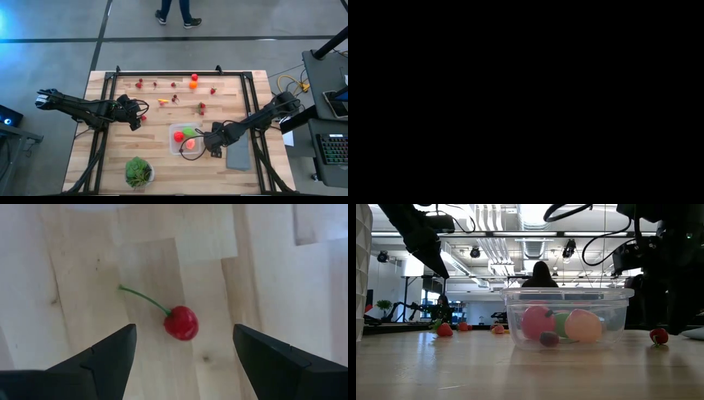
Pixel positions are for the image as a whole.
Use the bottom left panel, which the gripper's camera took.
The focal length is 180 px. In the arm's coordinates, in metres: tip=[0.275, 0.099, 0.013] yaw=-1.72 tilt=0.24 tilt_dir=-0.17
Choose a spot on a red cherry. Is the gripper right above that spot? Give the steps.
Red cherry: at (180, 322)
Spot straight below the gripper: (188, 326)
Gap right in the image ≈ -0.006 m
Gap up in the image ≈ 0.003 m
Image right, in the arm's axes = (cos(yaw), sin(yaw)) = (cos(-1.72), sin(-1.72)) = (-0.149, -0.989)
Image up, in the arm's axes = (-sin(yaw), cos(yaw)) = (0.989, -0.149)
Move = gap right * image right + gap up * image up = -0.006 * (-0.149, -0.989) + 0.003 * (0.989, -0.149) = (0.004, 0.005) m
Goal = tip + move = (0.275, 0.099) + (0.004, 0.005) = (0.279, 0.104) m
Length of the move = sqrt(0.004^2 + 0.005^2) = 0.006 m
Lined up (within 0.02 m)? 0.006 < 0.02, so yes
